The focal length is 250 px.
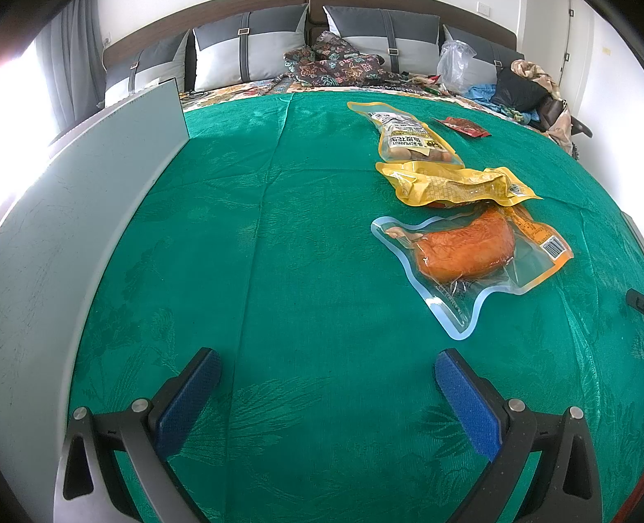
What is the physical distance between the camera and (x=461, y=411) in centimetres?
7.2

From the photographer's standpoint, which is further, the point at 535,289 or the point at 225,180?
the point at 225,180

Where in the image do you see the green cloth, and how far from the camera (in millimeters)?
[306,241], 156 millimeters

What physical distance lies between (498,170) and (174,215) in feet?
0.968

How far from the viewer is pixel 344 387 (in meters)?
0.100

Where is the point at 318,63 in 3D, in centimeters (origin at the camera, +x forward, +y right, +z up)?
(74.3, -1.8, 75.3)

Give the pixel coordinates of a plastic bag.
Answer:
(454, 61)

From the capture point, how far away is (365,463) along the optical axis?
7.8 cm

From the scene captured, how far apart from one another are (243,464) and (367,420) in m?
0.057

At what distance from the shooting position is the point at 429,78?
82.4cm

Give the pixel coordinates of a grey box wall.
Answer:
(77,225)

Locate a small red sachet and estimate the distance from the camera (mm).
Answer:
(463, 127), 305 mm

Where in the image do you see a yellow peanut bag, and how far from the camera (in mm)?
(403, 132), 211 mm

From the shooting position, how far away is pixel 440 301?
0.413 ft

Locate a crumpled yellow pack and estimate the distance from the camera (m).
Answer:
(451, 186), 0.167 m

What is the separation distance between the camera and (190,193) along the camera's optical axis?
20.1 centimetres

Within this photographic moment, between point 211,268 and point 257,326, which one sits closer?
point 257,326

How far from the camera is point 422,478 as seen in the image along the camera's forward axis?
0.070 metres

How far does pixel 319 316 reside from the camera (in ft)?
0.405

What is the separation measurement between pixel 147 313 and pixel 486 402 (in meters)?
0.172

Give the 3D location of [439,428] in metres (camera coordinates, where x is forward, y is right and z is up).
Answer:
(0.084, 0.052, -0.072)

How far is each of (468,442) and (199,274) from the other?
0.563ft

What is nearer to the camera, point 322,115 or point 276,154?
point 276,154
